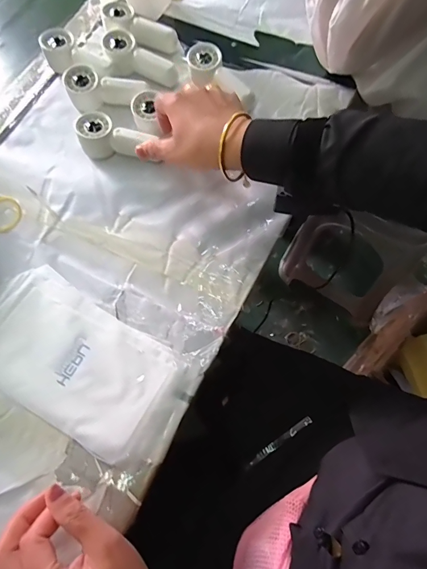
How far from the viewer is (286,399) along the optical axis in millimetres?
554

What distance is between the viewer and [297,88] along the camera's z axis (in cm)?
53.8

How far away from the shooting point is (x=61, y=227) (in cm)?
45.7

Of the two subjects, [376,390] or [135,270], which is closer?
[135,270]

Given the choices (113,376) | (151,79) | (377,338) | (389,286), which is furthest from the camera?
(389,286)

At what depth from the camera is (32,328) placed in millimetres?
407

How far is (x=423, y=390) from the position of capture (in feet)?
2.801

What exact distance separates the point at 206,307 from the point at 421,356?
2.425 ft

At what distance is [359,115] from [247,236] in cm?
17.8

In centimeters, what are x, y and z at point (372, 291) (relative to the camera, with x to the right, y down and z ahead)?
(46.0, 2.2, 100.7)

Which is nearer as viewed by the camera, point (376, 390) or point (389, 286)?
point (376, 390)

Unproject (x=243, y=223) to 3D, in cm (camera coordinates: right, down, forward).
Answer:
(3.7, -7.4, 44.8)

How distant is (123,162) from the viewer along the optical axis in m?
0.490

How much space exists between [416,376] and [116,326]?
31.69 inches

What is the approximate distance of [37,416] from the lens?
36.9cm

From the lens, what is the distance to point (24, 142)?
0.508m

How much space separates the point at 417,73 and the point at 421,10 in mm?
74

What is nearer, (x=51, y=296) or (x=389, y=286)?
(x=51, y=296)

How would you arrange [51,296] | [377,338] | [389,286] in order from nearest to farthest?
[51,296]
[377,338]
[389,286]

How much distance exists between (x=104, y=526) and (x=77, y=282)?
0.839 ft

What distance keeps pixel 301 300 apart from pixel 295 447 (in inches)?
28.59

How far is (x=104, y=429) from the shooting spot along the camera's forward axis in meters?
0.358

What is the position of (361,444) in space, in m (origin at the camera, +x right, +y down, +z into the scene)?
(0.139, 0.149, 0.314)
